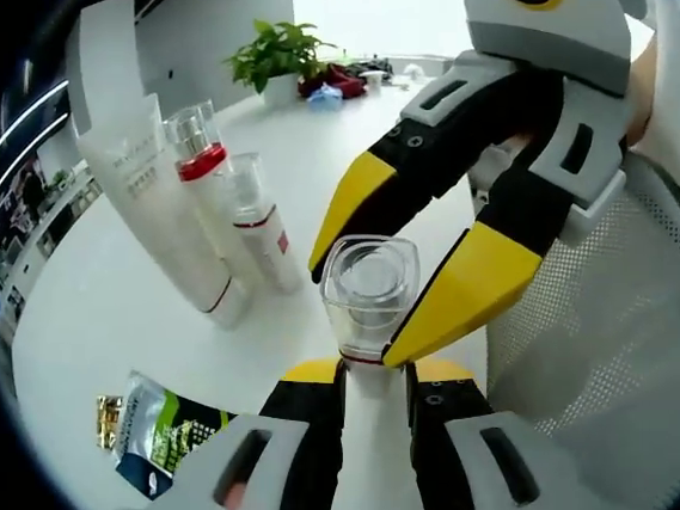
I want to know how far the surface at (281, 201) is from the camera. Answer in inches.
13.0 inches
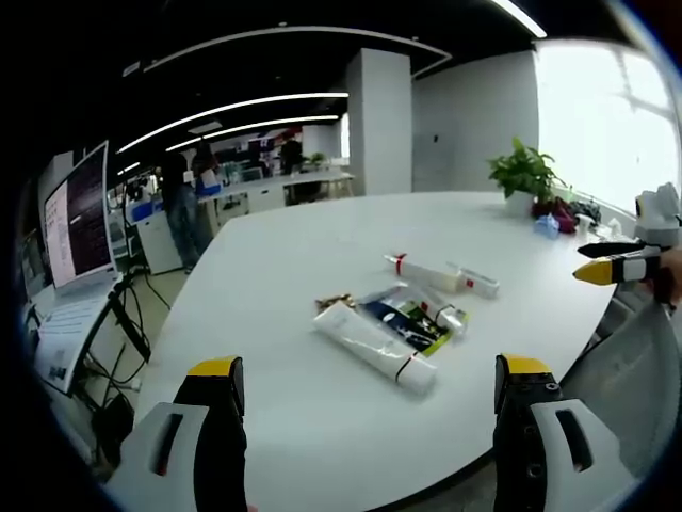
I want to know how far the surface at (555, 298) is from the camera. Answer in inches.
13.6 inches
